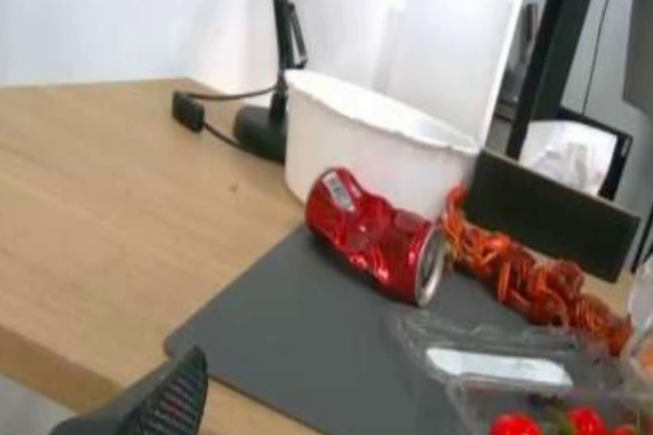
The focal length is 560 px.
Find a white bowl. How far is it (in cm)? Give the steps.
Location: (364, 145)
Edges: (287, 133), (475, 159)
Apparent size = √((475 - 287)² + (159 - 133)²) = 190 px
Actual size ≈ 19.4 cm
Distance from the camera = focal length · actual size / apparent size = 560 · 19.4 / 190 = 57.2 cm
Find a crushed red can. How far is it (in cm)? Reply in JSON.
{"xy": [376, 238], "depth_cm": 46.3}
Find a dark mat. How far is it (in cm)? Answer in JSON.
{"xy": [319, 334], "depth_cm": 37.1}
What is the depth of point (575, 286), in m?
0.561
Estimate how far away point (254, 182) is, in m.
0.593
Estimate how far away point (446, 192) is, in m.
0.569
